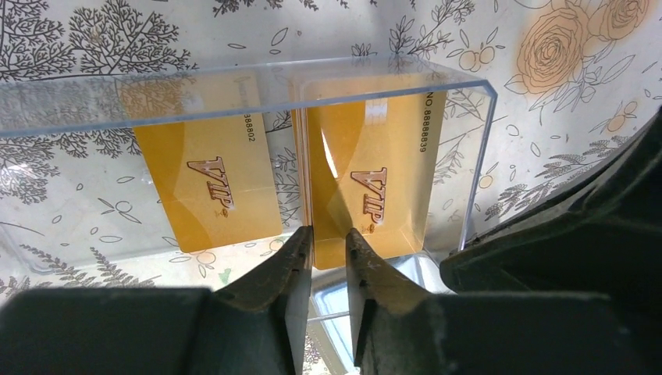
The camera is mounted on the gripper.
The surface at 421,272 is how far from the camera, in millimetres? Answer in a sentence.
In camera coordinates, the surface at 421,272 has a depth of 219 mm.

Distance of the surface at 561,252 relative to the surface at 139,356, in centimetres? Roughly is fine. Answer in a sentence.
A string stretched from the surface at 139,356 to the surface at 561,252 would measure 10 cm.

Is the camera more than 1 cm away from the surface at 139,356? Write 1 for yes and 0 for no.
1

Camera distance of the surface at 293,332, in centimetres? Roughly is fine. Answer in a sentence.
The estimated depth of the surface at 293,332 from the camera is 8 cm.

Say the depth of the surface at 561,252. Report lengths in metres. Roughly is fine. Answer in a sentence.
From the lens, the surface at 561,252 is about 0.09 m away.

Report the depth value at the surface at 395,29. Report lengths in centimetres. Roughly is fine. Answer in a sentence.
Along the camera's viewing axis, the surface at 395,29 is 15 cm out.

